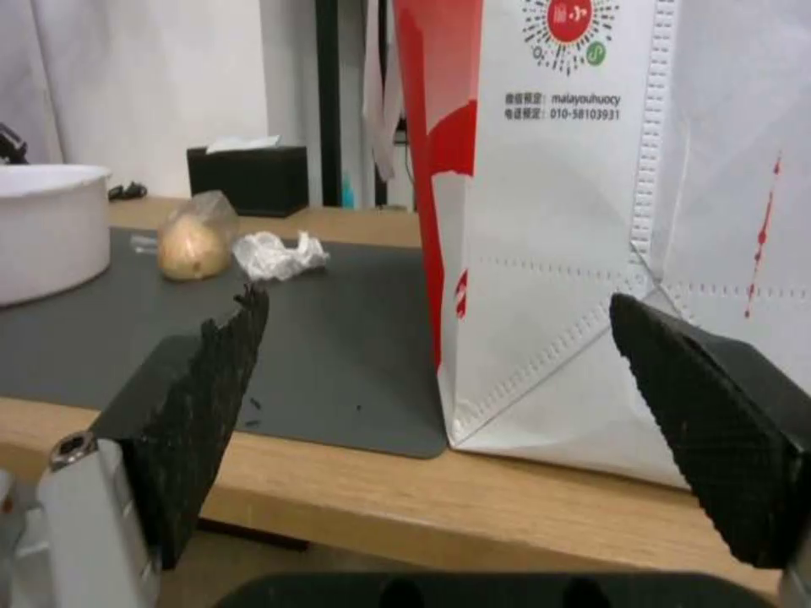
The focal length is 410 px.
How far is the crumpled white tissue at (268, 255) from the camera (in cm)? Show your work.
Physical size ≈ 11.1 cm
Edges: (234, 257), (329, 254)
Apparent size = √((329 - 234)² + (257 - 254)²) = 95 px
Depth = focal length × physical size / apparent size = 410 × 11.1 / 95 = 47.9 cm
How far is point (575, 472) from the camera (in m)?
0.249
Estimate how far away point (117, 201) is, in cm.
93.0
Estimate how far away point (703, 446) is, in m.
0.088
